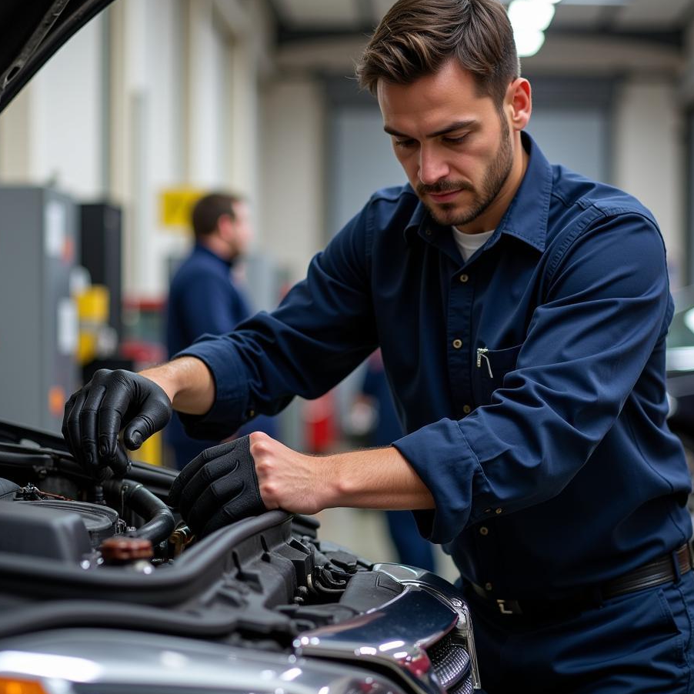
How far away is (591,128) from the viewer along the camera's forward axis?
1470 centimetres

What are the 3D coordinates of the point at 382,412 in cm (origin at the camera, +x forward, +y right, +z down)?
(518, 18, 33)

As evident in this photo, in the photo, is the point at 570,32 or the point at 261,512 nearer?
the point at 261,512

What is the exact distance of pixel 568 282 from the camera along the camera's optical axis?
4.81 ft

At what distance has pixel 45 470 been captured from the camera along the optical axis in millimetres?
1715

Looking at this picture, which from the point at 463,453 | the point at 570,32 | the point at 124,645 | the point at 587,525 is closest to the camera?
the point at 124,645

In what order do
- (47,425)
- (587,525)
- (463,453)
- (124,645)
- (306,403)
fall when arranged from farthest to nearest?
(306,403), (47,425), (587,525), (463,453), (124,645)

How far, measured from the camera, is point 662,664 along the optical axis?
151cm

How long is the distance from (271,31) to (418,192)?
13374 millimetres

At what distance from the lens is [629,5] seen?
13.3m

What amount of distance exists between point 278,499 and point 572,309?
48 centimetres

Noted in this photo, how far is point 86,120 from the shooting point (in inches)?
282

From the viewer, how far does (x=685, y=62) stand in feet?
47.3

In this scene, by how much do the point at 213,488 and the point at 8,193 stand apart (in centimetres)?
304

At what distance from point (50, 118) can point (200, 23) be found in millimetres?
3984

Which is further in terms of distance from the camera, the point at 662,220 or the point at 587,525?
the point at 662,220

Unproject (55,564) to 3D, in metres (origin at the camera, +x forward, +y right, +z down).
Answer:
(0.98, -0.27, 0.21)

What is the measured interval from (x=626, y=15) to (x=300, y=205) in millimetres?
5155

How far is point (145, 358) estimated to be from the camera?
18.8 feet

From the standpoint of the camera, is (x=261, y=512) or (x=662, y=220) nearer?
(x=261, y=512)

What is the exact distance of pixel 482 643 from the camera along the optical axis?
1.67m

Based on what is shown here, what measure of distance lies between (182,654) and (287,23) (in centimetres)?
1445

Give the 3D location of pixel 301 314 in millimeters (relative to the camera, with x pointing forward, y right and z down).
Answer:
(1875, -82, -59)
